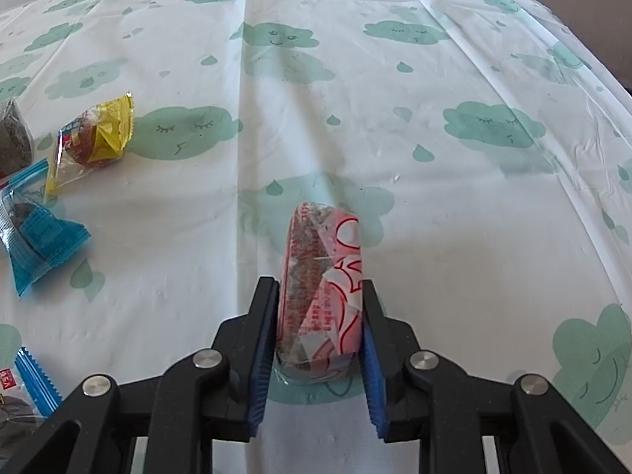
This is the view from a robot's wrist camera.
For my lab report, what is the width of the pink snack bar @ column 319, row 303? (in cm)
2.2 cm
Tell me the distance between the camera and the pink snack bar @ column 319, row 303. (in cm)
9.8 cm
